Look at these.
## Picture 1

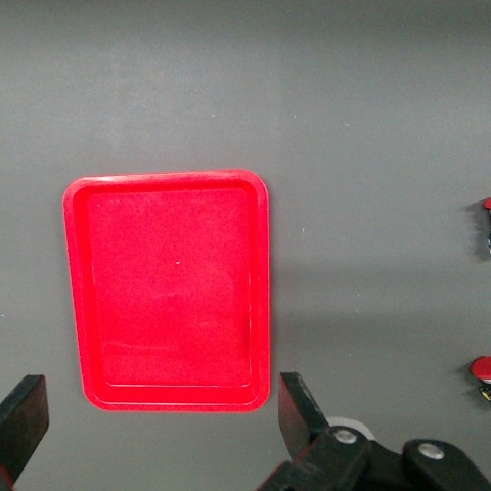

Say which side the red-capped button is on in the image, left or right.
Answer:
Right.
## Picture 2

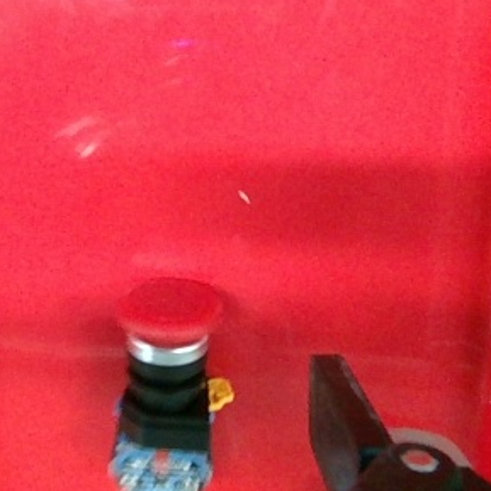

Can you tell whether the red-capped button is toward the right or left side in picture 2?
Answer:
Left.
